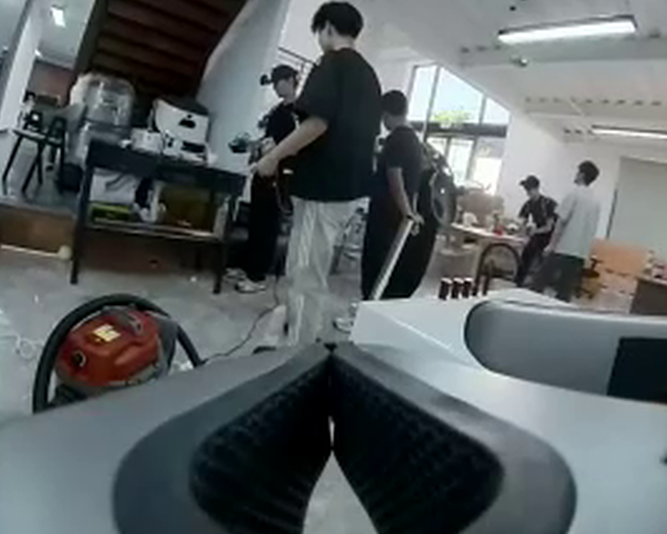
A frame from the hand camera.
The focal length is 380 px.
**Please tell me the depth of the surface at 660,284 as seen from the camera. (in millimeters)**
approximately 2615 mm

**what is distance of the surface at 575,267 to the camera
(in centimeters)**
approximately 333.6 cm

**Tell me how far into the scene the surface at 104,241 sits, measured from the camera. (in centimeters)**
approximately 249.7 cm

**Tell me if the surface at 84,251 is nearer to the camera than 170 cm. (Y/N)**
N

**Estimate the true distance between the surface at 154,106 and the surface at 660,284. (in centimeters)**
approximately 481.2 cm

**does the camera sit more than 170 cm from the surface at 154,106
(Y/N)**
Y

